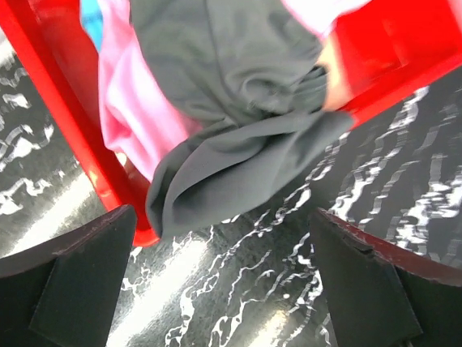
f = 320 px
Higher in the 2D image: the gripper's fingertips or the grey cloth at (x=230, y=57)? In the 2D image, the grey cloth at (x=230, y=57) appears higher than the gripper's fingertips.
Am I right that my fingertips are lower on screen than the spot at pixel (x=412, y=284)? No.
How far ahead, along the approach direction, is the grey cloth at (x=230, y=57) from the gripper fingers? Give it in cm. The axial distance from the jaws to the grey cloth at (x=230, y=57) is 15.4 cm.
